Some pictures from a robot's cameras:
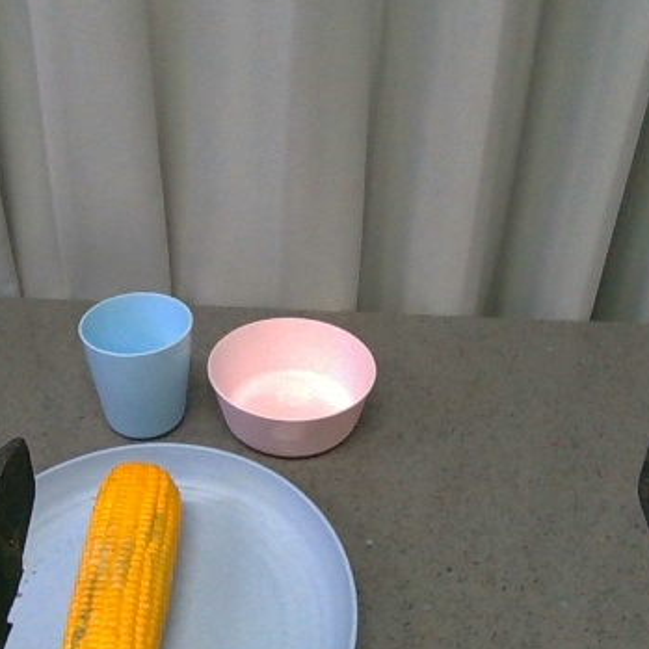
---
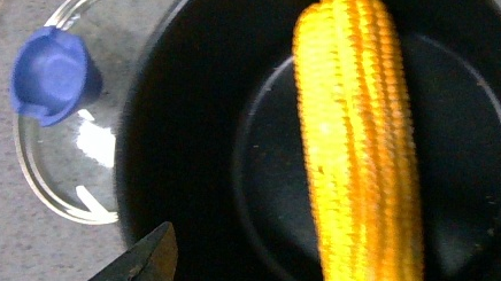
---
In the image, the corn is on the right.
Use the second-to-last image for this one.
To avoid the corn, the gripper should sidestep right.
